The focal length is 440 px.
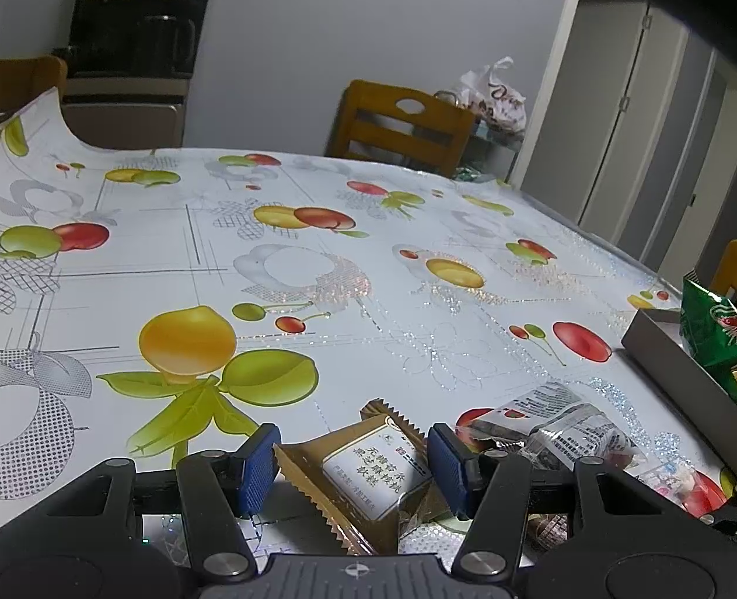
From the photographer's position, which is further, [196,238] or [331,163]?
[331,163]

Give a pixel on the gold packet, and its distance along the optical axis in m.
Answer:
(368, 471), 0.127 m

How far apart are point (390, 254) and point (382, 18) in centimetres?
124.1

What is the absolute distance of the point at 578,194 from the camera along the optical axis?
242.2 cm

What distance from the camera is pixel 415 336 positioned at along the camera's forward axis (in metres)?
0.28

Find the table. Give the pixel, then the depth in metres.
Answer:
(289, 258), 0.329 metres

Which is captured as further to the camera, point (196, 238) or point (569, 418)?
point (196, 238)

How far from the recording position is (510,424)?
19.5 cm

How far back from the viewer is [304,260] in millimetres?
330

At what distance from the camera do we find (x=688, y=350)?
11.41 inches

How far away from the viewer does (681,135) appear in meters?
2.00

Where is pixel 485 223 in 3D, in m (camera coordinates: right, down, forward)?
(0.156, -0.103, 0.565)

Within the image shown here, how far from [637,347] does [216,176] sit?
1.528 ft

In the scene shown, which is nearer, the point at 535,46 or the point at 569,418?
the point at 569,418

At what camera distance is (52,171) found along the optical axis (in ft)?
1.18

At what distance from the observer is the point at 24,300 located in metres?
0.20

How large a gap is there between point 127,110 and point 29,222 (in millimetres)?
716

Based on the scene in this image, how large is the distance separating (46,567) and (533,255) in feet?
1.73

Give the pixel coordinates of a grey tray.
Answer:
(698, 392)

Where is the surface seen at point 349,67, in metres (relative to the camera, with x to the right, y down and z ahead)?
(-0.057, -0.769, 1.303)
